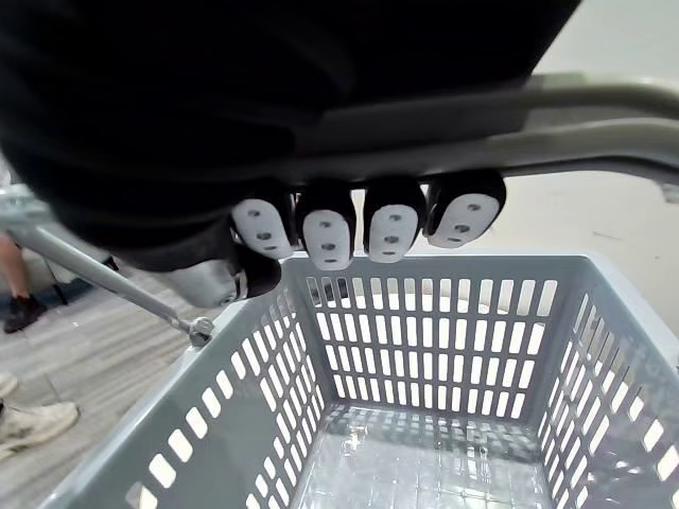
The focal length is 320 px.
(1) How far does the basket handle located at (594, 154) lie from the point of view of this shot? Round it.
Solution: Around 6 cm.
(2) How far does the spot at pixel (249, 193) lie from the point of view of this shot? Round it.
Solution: Around 7 cm.
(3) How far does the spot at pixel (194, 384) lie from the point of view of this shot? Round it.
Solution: Around 19 cm.
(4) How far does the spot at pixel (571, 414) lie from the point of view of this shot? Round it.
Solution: Around 23 cm.
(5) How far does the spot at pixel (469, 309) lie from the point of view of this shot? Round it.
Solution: Around 28 cm.
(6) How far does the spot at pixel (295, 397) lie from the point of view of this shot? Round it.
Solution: Around 31 cm.
